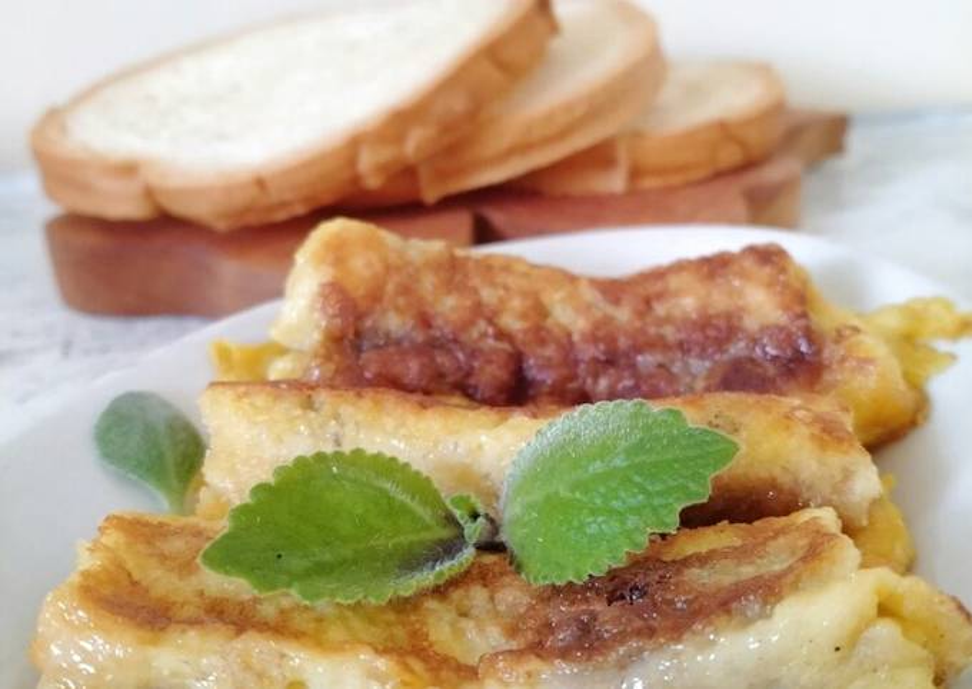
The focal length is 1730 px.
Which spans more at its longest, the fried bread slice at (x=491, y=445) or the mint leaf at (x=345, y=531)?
The fried bread slice
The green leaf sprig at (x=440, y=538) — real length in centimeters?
Around 7.7cm
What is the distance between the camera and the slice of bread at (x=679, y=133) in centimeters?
Around 45.8cm
